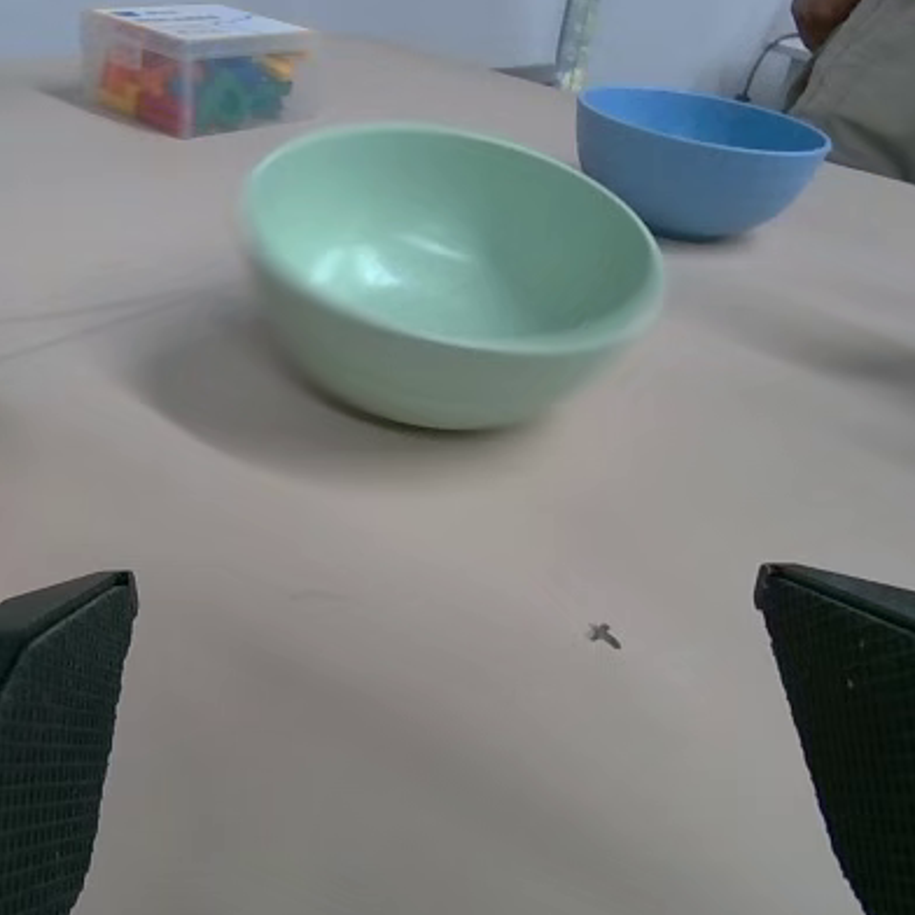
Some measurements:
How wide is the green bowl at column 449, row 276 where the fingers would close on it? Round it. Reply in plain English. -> The green bowl at column 449, row 276 is approximately 12 centimetres in width.
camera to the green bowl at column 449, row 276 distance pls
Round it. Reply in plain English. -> The range from the camera to the green bowl at column 449, row 276 is 35 centimetres.
